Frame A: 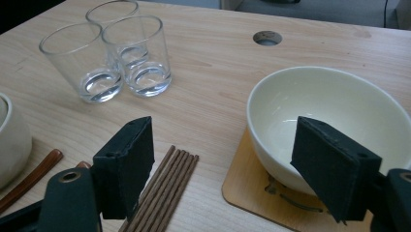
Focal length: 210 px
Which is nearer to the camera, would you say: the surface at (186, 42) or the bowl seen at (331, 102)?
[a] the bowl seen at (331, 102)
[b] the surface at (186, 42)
[a] the bowl seen at (331, 102)
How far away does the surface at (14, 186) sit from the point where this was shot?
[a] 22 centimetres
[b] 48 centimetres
[a] 22 centimetres
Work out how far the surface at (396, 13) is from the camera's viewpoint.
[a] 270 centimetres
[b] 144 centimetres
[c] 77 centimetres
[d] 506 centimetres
[b] 144 centimetres
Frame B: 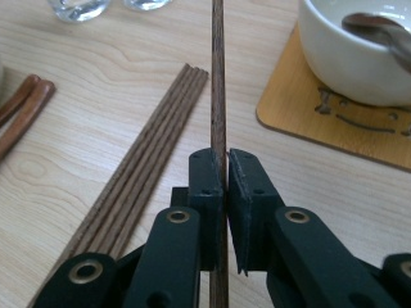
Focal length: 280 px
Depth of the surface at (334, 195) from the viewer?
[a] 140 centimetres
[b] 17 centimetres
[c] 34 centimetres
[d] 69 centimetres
[b] 17 centimetres
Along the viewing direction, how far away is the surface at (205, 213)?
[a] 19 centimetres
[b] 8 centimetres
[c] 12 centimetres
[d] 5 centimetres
[b] 8 centimetres
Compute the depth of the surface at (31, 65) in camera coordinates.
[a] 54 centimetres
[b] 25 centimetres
[b] 25 centimetres
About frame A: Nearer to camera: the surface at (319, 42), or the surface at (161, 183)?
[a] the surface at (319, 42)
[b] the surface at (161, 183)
[b] the surface at (161, 183)
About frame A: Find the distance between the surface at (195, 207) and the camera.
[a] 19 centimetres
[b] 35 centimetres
[a] 19 centimetres
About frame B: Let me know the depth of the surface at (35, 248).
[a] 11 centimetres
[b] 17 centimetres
[b] 17 centimetres
